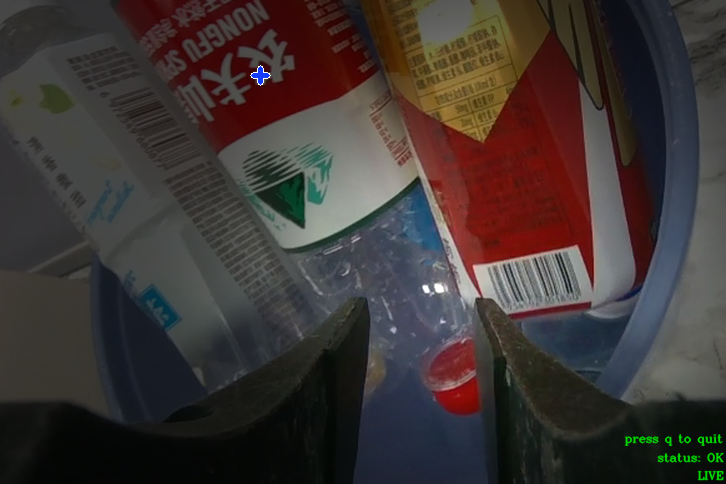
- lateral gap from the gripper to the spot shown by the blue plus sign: 4.5 cm left
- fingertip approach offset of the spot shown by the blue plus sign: 5.3 cm
